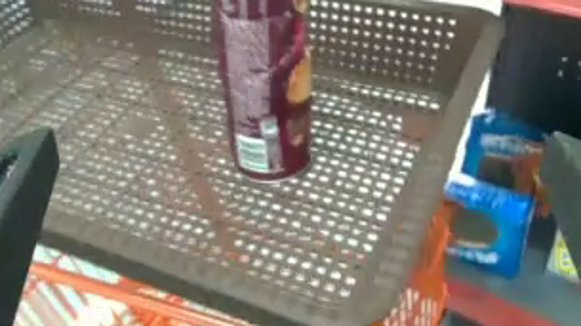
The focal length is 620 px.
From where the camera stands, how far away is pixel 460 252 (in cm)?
78.6

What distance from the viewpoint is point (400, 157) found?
0.504m

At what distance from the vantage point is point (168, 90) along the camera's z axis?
1.982 feet

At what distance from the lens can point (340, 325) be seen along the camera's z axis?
0.316m
